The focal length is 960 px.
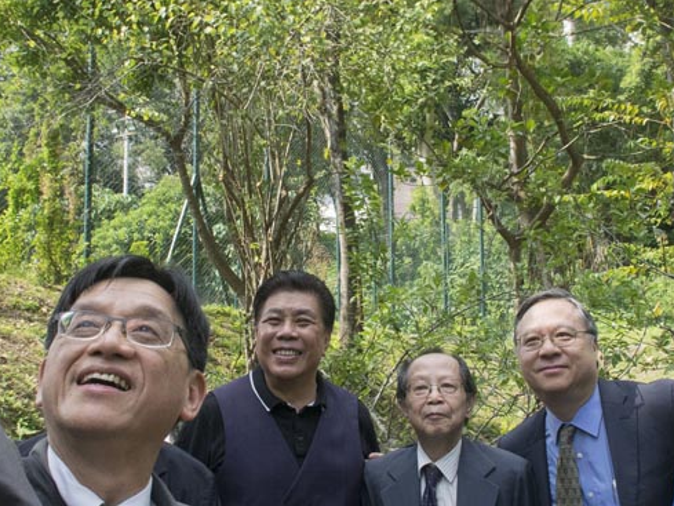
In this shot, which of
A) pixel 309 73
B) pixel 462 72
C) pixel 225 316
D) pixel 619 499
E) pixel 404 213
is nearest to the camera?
pixel 619 499

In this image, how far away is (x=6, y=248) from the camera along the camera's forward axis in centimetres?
980

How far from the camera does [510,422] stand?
6240 millimetres

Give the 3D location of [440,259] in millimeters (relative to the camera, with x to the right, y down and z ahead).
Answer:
(1453, 98, 13493)

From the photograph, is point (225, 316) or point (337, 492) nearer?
point (337, 492)

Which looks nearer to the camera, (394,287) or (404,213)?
(394,287)

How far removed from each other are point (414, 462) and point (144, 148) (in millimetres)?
16967

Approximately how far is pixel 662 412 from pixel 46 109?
25.7 feet

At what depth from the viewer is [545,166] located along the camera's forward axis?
619 cm

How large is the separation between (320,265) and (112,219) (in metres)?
3.11

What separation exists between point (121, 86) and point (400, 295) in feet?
13.9

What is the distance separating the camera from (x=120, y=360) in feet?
5.18

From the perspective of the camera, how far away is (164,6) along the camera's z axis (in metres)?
7.38

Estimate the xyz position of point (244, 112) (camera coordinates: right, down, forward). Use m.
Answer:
(-0.76, -1.16, 7.99)

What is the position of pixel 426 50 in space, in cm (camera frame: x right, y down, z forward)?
(65, -146, 695)

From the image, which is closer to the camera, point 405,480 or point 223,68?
point 405,480

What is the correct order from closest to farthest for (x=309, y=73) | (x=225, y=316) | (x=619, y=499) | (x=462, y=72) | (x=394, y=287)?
(x=619, y=499), (x=394, y=287), (x=309, y=73), (x=462, y=72), (x=225, y=316)

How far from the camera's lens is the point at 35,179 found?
9.82 metres

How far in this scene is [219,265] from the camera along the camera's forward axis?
943 centimetres

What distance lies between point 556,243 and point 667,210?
85cm

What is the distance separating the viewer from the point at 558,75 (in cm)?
631

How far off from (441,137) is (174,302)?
5.32 m

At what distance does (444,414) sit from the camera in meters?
3.24
